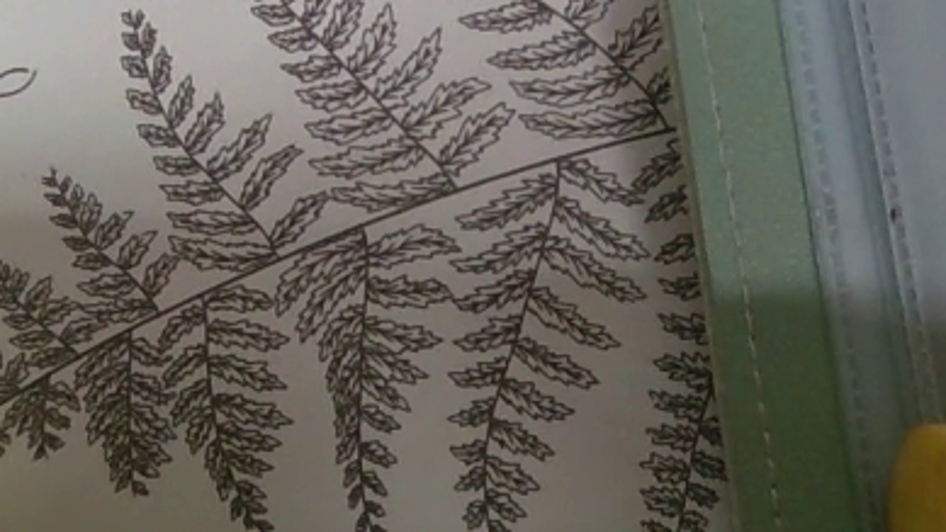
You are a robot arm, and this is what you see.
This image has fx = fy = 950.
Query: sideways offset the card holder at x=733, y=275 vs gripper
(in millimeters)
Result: right by 30 millimeters
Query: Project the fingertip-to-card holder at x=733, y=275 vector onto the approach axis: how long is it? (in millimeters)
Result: roughly 14 millimeters
